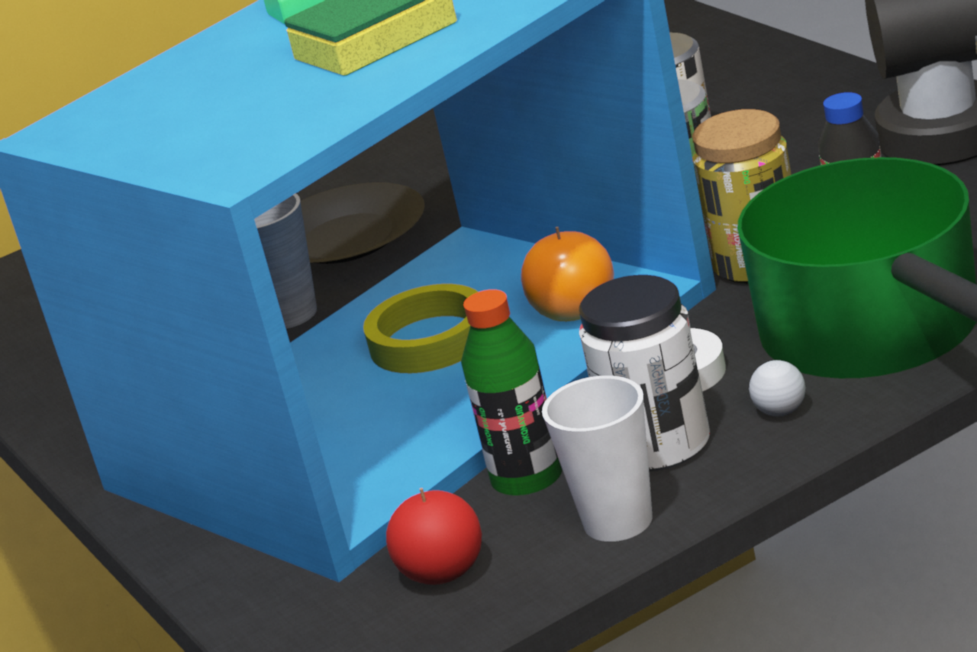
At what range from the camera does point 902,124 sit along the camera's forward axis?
191.6 centimetres

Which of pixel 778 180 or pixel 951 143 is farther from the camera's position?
pixel 951 143

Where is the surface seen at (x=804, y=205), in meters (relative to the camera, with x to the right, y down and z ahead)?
(0.245, -0.093, 1.753)

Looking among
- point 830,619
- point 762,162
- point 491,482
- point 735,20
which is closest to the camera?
point 491,482

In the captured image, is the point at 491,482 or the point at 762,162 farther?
the point at 762,162

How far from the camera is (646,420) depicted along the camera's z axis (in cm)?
156.9

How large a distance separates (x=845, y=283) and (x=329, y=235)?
1.916 feet

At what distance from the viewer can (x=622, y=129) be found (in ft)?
5.79

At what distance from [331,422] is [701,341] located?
28.6 cm

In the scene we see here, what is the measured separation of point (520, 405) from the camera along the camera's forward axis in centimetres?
157.1

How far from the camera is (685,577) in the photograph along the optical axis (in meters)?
1.52

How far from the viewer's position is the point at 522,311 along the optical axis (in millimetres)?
1808

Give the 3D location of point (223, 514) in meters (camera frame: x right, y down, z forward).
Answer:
(-0.190, 0.135, 1.622)

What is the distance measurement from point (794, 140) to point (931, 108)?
0.485 feet

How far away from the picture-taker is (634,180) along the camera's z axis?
5.854ft

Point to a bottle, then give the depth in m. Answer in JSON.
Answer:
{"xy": [507, 398], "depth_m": 1.566}

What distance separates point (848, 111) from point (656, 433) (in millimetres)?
369

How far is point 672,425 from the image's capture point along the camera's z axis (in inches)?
61.97
